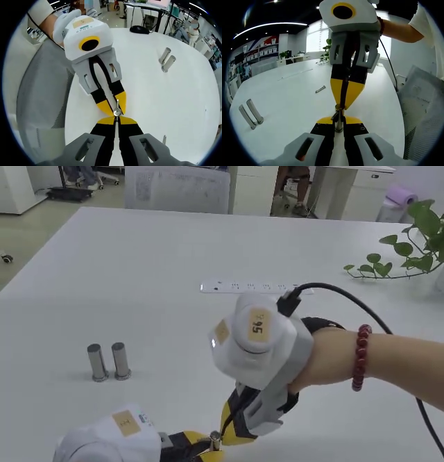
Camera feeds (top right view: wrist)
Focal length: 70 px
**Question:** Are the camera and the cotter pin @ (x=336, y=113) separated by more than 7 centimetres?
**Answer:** Yep

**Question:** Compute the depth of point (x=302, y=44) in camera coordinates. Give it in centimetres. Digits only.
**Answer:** 368.1

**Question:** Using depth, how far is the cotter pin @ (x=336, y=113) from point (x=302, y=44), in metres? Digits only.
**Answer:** 4.916

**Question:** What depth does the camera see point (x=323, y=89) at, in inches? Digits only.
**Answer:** 10.7

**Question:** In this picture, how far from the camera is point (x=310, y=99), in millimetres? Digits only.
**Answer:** 206

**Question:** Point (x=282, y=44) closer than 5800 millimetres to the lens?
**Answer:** Yep

